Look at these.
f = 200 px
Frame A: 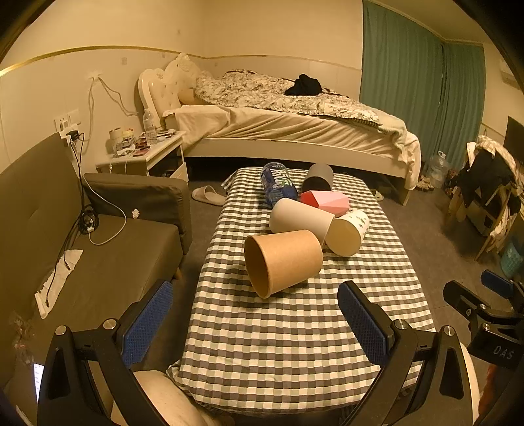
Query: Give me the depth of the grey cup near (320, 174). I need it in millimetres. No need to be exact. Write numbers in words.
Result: Four hundred thirty-two millimetres
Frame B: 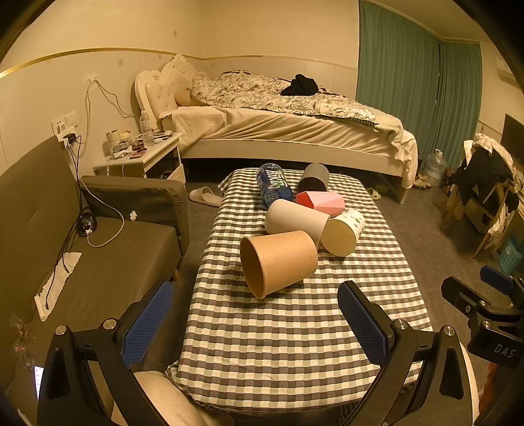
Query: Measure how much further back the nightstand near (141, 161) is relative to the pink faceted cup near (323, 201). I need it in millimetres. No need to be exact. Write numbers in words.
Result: Four hundred thirty-four millimetres
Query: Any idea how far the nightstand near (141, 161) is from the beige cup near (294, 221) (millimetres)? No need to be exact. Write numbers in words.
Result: Eight hundred twenty-four millimetres
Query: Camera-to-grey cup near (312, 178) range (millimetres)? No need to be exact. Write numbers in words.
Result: Four hundred twenty-seven millimetres
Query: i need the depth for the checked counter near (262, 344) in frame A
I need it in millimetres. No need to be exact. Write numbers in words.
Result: Two hundred twenty-two millimetres
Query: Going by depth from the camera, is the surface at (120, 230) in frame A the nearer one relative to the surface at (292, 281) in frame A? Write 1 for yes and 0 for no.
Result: 0
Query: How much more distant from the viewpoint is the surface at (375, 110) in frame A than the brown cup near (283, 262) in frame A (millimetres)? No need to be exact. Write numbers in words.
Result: One thousand one hundred twenty-two millimetres
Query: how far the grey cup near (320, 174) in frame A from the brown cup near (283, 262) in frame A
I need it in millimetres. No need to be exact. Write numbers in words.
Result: Two hundred seventy-eight millimetres
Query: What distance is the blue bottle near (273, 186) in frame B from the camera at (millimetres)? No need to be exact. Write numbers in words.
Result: Three hundred ninety-eight millimetres
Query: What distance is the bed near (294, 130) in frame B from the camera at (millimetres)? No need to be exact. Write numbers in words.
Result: One thousand one hundred ninety-one millimetres
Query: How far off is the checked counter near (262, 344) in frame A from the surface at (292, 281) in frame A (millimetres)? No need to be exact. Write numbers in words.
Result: Ninety millimetres
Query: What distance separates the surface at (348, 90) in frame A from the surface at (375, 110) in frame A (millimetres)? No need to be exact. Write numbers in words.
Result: One thousand sixty-one millimetres
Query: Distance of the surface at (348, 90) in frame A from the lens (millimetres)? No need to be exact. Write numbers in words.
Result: Two thousand sixty-six millimetres
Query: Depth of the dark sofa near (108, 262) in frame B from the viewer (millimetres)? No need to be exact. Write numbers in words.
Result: Five hundred fifty millimetres
